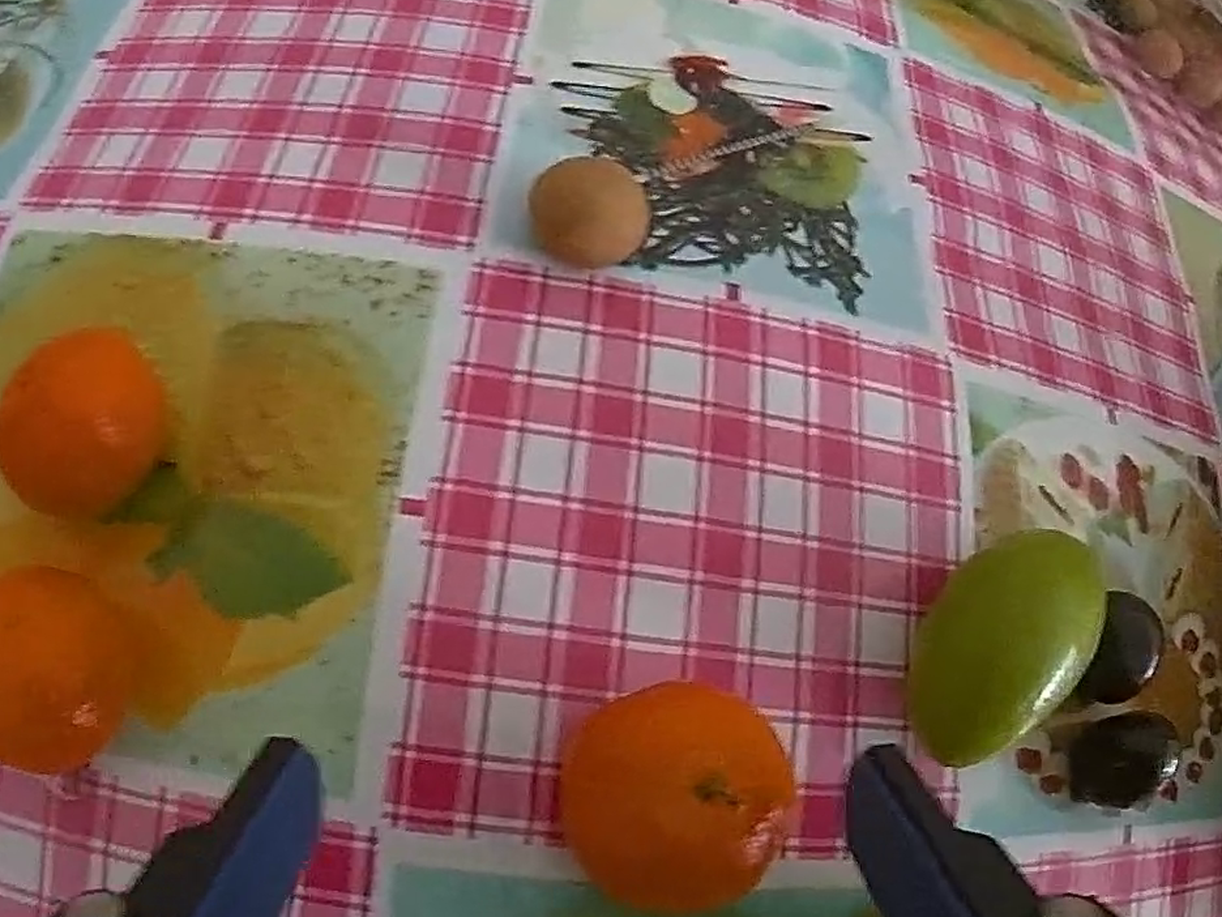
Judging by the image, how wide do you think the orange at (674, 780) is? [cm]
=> About 3.7cm across.
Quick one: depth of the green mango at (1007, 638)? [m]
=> Roughly 0.137m.
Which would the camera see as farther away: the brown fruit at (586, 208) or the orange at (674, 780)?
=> The brown fruit.
